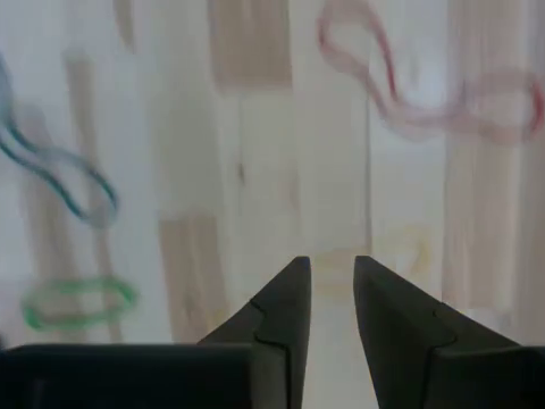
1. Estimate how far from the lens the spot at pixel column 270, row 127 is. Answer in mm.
It's about 217 mm away.
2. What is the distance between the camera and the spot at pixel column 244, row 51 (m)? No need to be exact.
It's about 0.21 m away.
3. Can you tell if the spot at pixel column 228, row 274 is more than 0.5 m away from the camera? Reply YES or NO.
NO
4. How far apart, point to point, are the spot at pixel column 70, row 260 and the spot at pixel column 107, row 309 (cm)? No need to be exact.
Close to 4 cm.
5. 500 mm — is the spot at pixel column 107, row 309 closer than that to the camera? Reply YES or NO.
YES
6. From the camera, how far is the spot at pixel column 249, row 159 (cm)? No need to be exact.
It's about 22 cm away.
